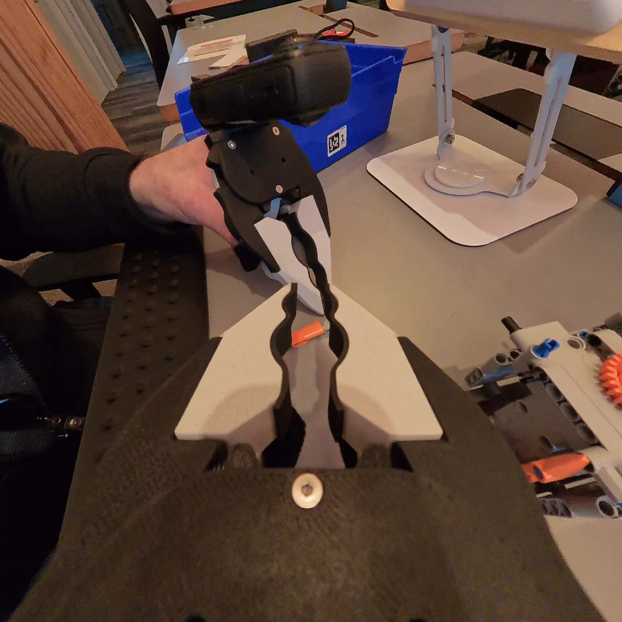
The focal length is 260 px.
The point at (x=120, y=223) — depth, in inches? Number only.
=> 10.8
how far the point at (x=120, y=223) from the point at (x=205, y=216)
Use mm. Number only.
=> 126
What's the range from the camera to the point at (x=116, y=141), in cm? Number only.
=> 62.5
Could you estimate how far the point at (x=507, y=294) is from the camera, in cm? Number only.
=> 24.3
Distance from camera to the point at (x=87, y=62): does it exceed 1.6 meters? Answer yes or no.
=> Yes.
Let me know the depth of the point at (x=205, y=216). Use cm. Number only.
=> 21.9
